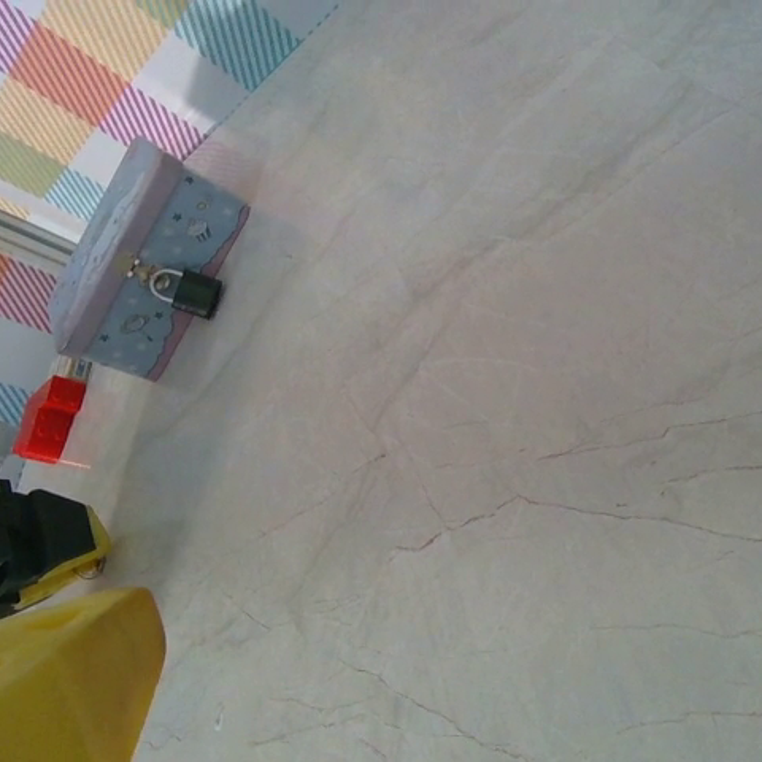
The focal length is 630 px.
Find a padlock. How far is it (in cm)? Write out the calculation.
Location: (197, 294)
Edges: (149, 278), (218, 301)
Apparent size = √((218 - 149)² + (301 - 278)²) = 73 px
Real size ≈ 5.7 cm
Distance from the camera = focal length × real size / apparent size = 630 × 5.7 / 73 = 49.2 cm
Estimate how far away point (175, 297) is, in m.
0.474
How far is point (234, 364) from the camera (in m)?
0.431
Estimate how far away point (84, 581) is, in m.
0.482
